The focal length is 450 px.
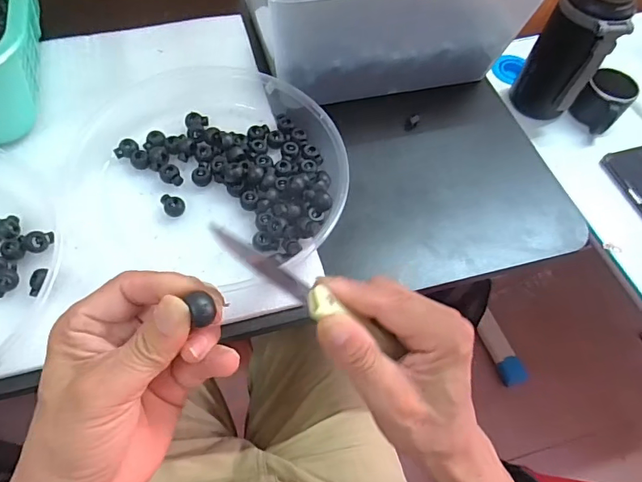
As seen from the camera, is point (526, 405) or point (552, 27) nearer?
point (552, 27)

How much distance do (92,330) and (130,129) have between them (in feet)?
0.866

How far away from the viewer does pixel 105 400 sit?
0.653ft

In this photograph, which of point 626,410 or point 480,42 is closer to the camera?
point 480,42

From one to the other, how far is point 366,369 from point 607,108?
1.806ft

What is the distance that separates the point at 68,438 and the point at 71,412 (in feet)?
0.037

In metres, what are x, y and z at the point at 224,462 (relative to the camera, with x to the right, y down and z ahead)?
(-0.102, 0.232, 0.468)

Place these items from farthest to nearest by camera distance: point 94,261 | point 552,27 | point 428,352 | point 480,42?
point 552,27
point 480,42
point 94,261
point 428,352

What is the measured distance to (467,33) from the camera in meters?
0.457

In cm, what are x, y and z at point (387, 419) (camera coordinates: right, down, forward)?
(3.5, 9.5, 24.0)

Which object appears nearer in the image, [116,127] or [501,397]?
[116,127]

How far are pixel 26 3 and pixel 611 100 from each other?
0.659 m

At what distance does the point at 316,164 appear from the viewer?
16.50 inches

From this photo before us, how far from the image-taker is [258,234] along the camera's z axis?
1.244ft

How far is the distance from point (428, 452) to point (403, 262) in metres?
0.185

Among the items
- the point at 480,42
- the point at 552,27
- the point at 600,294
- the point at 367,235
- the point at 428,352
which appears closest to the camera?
the point at 428,352

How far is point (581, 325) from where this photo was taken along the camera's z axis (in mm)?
1219

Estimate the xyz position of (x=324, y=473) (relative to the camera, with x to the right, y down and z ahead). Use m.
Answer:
(0.003, 0.236, 0.459)

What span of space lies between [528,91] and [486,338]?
685mm

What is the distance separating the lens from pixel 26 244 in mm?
356

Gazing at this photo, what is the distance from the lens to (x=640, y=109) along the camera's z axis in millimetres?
676

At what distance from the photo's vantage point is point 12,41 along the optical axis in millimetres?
349

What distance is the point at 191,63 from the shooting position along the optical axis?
1.619 ft
